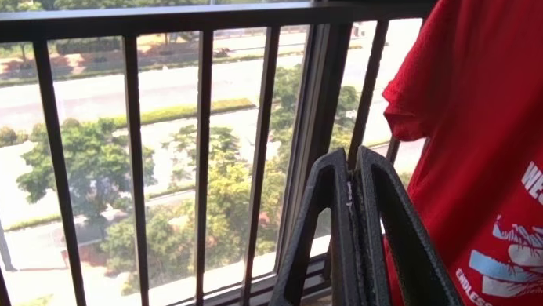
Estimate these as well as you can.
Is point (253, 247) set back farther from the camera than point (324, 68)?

Yes

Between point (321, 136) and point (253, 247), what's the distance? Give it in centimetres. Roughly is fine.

Around 36 centimeters.

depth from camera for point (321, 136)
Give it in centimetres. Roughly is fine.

Close to 106 centimeters.

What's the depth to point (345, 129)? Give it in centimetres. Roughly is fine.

Around 114 centimeters.

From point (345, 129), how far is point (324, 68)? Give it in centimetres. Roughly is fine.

Just about 20 centimeters.

